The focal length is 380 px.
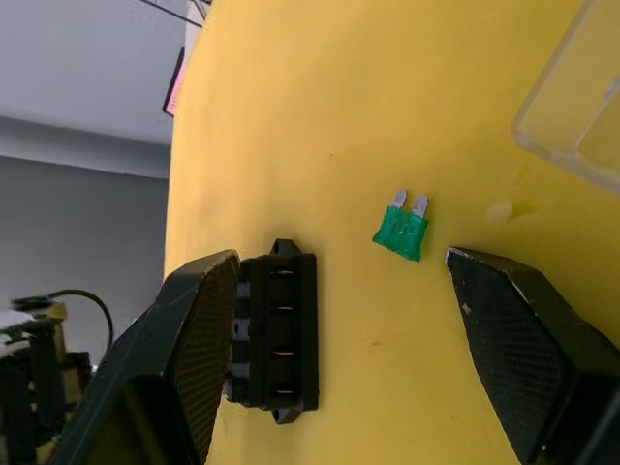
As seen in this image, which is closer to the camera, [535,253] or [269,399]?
[535,253]

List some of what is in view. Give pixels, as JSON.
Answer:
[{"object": "clear cover", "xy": [581, 108]}]

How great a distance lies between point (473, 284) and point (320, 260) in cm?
7.4

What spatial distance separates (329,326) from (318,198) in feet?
0.170

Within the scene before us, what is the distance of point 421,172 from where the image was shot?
0.354 ft

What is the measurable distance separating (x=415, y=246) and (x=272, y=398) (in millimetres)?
87

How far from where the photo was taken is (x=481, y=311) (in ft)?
0.274

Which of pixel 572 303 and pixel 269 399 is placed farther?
pixel 269 399

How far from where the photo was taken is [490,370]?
0.261ft

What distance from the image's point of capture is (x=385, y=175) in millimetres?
120

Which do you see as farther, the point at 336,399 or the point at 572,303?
the point at 336,399

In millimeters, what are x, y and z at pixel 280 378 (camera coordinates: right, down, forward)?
(-12, 59, 149)

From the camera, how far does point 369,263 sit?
0.122 m

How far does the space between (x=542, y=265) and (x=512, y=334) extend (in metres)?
0.015

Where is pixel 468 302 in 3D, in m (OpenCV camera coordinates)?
(0.037, 0.018, 0.090)

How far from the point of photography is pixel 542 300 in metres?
0.067

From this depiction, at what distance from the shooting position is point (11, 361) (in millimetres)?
209

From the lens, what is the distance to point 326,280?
147mm
